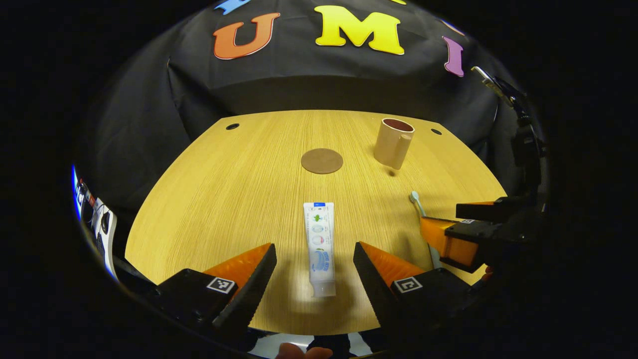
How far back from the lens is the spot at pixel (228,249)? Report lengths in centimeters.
Roughly 17 cm
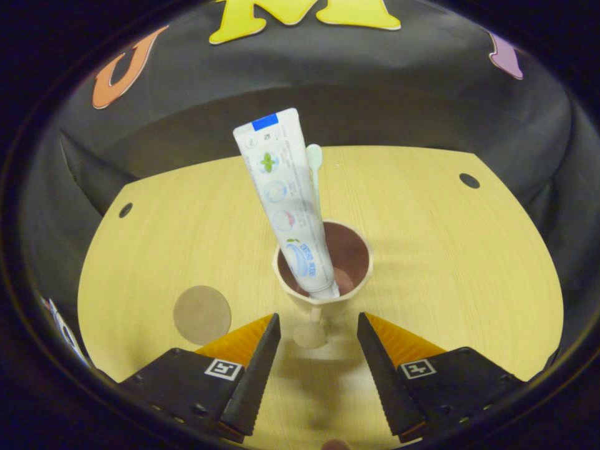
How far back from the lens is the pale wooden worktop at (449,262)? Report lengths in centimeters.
Roughly 21 cm
